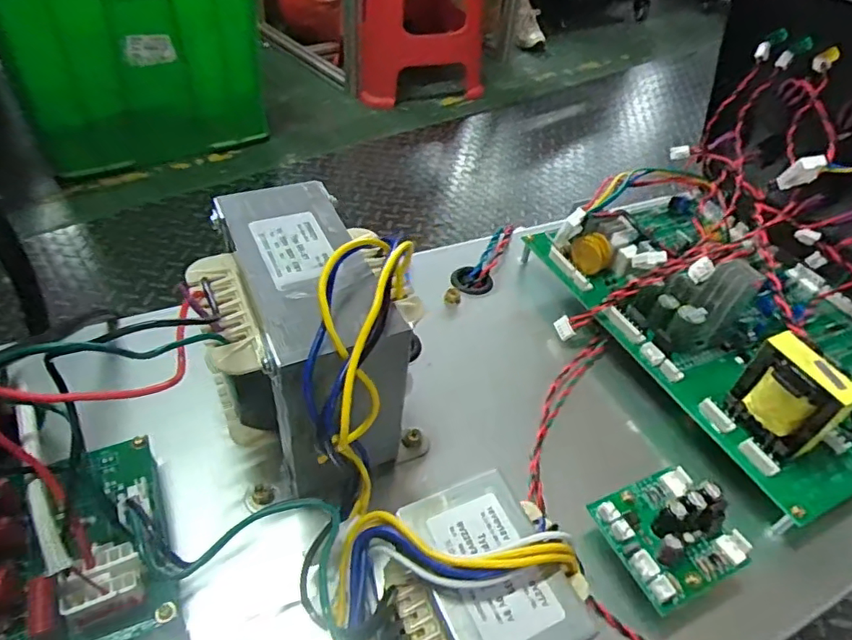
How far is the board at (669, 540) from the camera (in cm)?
24.6
